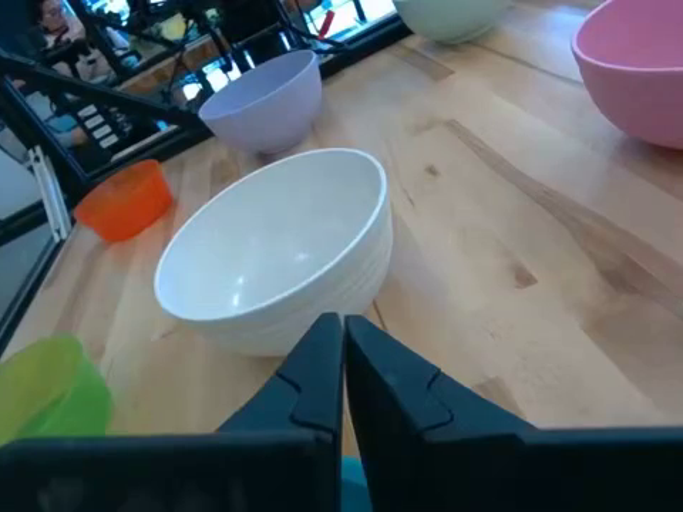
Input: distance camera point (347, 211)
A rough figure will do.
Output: approximately 32cm
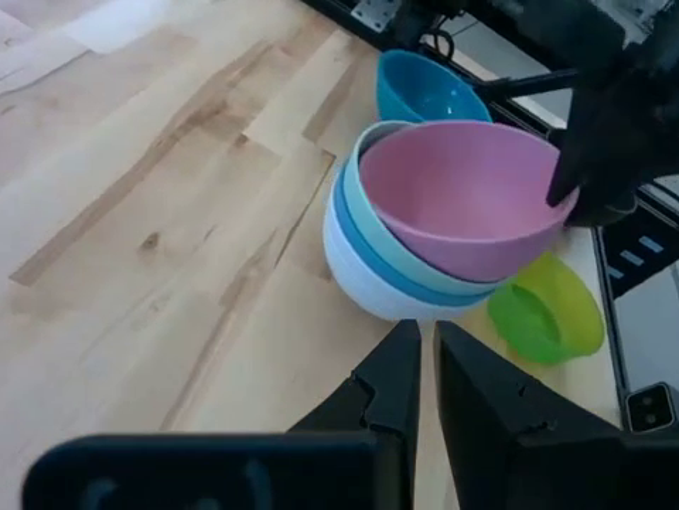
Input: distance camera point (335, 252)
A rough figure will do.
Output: approximately 30cm
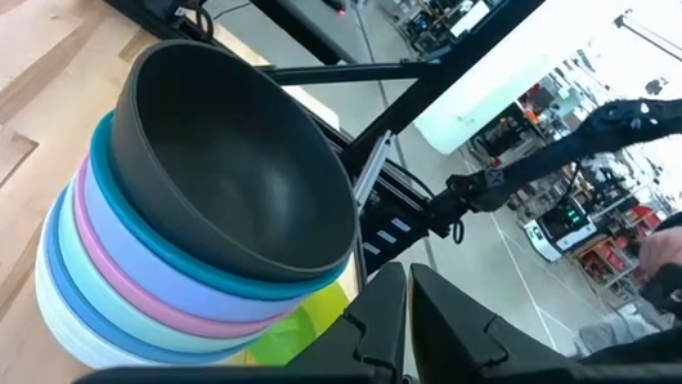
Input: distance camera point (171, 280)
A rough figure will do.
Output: approximately 18cm
